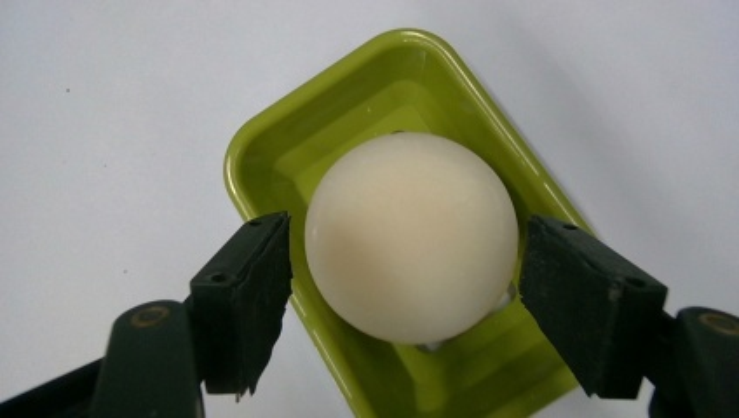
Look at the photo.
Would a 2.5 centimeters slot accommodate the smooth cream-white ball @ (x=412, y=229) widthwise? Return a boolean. false
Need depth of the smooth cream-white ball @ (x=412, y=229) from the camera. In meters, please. 0.107 meters
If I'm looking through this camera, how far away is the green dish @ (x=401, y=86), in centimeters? 14.7 centimeters
